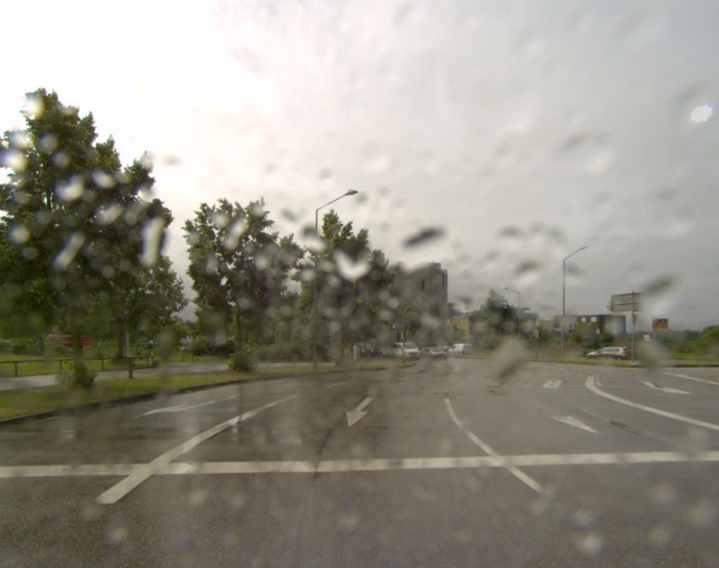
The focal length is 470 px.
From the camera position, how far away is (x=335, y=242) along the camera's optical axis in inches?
1293

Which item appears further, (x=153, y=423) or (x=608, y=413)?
(x=608, y=413)

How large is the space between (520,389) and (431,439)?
33.1ft

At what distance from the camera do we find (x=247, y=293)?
22138 mm

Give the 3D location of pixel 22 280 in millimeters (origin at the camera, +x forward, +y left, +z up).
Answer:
(13339, 10164, 136)

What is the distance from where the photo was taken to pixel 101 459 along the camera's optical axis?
6.27 metres

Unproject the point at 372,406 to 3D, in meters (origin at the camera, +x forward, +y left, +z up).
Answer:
(12.26, -0.30, -3.29)

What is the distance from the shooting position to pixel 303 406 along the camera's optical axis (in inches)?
472

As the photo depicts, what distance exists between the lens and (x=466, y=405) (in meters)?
12.4

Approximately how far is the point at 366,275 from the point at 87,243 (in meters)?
19.7

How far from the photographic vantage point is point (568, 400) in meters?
13.9

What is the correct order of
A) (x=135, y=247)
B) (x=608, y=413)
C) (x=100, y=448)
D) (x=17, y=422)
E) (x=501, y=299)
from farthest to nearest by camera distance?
(x=501, y=299) > (x=135, y=247) > (x=608, y=413) > (x=17, y=422) > (x=100, y=448)

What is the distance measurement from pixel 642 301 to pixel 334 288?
20291mm

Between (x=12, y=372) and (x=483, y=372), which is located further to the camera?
(x=483, y=372)

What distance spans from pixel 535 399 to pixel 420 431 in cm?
654

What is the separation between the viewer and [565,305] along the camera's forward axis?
4581 cm

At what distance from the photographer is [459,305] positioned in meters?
45.9

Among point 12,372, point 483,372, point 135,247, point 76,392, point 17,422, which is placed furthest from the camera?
point 483,372

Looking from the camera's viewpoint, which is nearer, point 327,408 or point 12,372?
point 327,408

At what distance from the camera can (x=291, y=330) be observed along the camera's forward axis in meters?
55.1

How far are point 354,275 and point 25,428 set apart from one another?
23.2m

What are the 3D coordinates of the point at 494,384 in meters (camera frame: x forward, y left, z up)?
(19.60, -5.54, -4.21)

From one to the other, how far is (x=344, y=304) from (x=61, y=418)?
25631 mm
